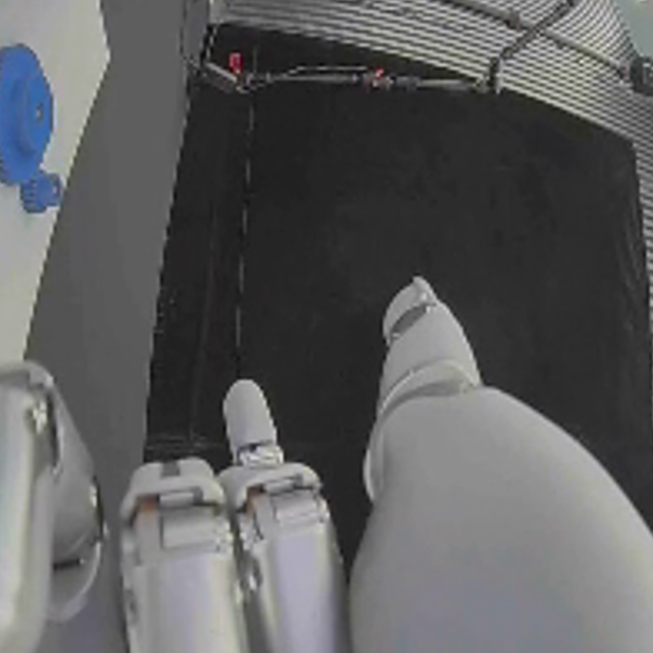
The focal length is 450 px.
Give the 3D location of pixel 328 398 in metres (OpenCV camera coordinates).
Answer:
(0.003, 0.113, 0.888)

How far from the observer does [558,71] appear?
1.425 m

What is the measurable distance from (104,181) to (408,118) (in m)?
0.872

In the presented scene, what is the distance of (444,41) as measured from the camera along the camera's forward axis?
1.167 m

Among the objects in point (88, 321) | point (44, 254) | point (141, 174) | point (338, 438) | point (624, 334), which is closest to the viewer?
point (44, 254)

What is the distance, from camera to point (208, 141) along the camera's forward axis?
0.974 meters

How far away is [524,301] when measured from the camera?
3.456ft

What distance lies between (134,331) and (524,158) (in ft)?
3.522

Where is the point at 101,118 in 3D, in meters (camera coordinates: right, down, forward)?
(-0.196, -0.147, 0.361)

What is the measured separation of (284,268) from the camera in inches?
36.95

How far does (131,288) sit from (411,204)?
71.3cm

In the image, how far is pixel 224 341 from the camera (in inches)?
34.72

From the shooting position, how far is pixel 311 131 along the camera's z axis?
102.7 cm

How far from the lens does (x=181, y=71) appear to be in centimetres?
63.1

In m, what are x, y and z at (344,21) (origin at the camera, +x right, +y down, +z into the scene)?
(0.031, -0.655, 1.126)

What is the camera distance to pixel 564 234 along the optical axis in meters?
1.135

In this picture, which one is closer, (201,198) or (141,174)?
(141,174)

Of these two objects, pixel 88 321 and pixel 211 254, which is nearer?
pixel 88 321

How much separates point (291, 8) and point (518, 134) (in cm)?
67.7

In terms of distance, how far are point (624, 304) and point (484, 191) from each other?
0.523 meters

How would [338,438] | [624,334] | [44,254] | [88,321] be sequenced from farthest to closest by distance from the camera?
[624,334] → [338,438] → [88,321] → [44,254]

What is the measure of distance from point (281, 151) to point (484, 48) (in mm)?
676

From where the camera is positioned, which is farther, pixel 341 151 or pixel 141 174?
pixel 341 151
